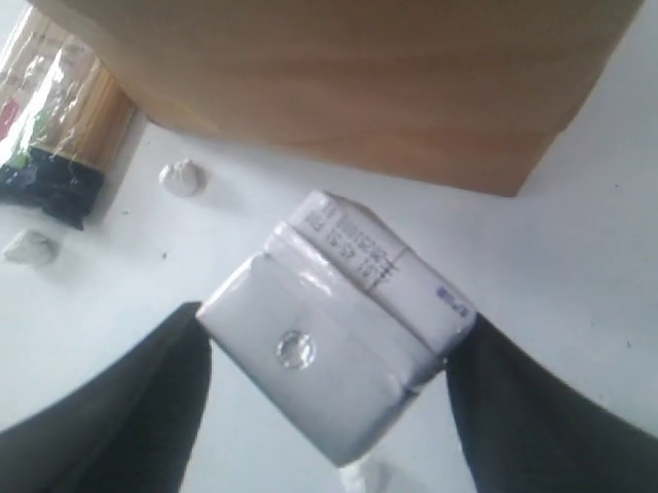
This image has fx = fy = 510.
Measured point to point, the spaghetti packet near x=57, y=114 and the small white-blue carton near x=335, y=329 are twenty-six centimetres apart.
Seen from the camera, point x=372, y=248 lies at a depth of ten centimetres.
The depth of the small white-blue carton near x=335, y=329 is ten centimetres.
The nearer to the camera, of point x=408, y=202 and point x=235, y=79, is point x=235, y=79.
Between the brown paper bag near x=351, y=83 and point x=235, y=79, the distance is five centimetres.
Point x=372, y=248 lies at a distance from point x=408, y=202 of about eighteen centimetres.
